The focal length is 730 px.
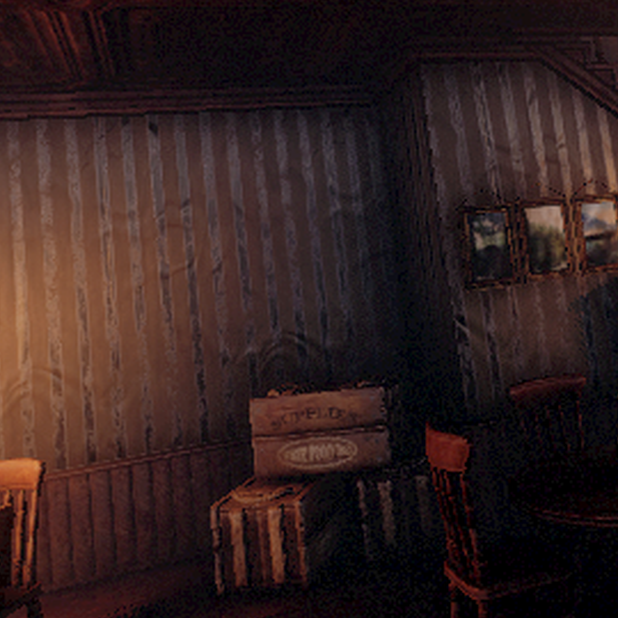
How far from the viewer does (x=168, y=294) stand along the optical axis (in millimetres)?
6646

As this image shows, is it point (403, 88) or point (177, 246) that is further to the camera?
point (177, 246)

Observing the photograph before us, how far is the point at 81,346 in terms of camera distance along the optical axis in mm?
6529

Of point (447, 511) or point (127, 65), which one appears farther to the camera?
point (127, 65)

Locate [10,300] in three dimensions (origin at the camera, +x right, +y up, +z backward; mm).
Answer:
(-2359, 131, -6439)

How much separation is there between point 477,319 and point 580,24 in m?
2.62

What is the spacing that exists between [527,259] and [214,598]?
3.36 m

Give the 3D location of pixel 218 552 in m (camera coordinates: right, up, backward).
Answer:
(-0.57, -1.63, -5.58)

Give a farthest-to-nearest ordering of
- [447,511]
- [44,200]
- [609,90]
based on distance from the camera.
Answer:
1. [44,200]
2. [609,90]
3. [447,511]

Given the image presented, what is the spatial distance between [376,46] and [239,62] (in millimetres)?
1143

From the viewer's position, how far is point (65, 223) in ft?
21.3

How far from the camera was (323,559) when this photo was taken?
5.73 meters

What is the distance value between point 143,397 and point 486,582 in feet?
12.3

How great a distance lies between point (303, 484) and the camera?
5694 mm

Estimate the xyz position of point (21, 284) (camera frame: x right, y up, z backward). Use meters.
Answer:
(-2.29, 0.26, -6.45)

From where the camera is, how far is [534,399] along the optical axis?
493 cm

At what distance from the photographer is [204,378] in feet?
22.0

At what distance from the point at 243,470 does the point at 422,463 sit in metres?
1.65

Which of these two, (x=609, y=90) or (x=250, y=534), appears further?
(x=609, y=90)

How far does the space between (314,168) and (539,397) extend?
3.11 m

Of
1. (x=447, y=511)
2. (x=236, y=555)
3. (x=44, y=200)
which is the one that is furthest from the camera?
(x=44, y=200)

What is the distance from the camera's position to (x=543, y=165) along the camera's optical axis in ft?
19.3

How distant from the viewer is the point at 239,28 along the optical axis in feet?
17.0
